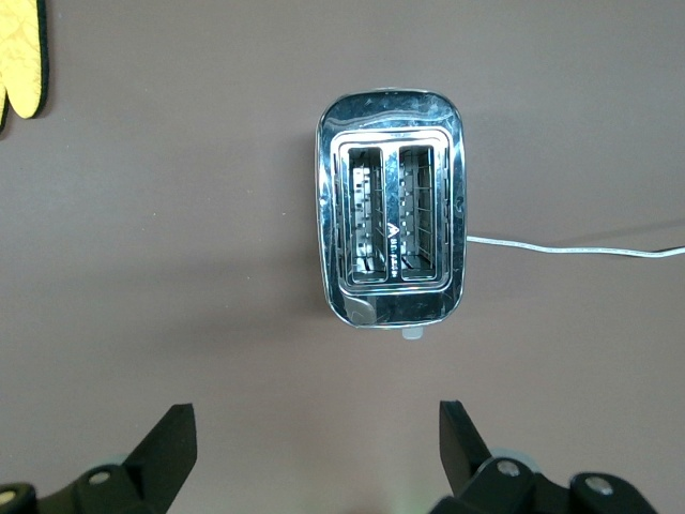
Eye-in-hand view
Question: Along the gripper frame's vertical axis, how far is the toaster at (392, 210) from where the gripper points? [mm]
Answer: You'd move 78 millimeters up.

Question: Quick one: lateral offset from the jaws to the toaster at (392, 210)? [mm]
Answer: Looks like 62 millimeters to the right.

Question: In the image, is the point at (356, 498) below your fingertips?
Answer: Yes.

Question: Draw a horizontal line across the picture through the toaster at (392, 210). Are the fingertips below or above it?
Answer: The fingertips appear below the toaster at (392, 210) in the picture.

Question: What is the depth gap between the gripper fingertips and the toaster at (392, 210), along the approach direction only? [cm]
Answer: Roughly 27.7 centimeters ahead of the tips.

